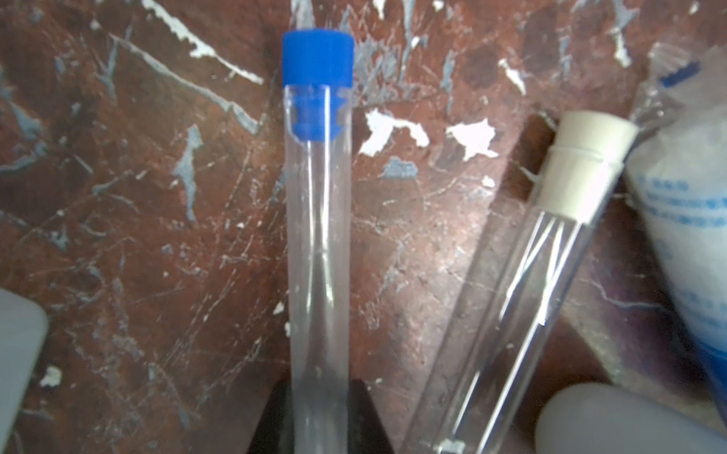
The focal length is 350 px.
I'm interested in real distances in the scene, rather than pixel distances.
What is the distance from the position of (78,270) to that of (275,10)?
79mm

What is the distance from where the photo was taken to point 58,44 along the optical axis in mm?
71

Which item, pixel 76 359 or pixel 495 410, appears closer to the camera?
pixel 76 359

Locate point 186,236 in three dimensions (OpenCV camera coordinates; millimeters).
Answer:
(-46, 2, 86)

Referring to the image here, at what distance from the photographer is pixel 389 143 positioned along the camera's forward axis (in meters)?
0.088

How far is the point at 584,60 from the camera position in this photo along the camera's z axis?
9.1cm

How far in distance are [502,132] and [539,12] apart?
0.028 m

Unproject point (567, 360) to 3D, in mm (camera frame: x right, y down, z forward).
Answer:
(57, 35, 110)

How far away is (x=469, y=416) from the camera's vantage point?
0.110 metres

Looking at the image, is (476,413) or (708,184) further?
(476,413)

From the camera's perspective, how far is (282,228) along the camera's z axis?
0.292ft

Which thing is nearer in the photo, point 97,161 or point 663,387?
point 97,161

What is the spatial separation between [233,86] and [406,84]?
0.138 feet

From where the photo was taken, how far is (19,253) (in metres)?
0.080

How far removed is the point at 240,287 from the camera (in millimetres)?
91

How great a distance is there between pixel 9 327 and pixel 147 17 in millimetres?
77

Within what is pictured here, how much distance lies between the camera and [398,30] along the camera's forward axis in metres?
0.083
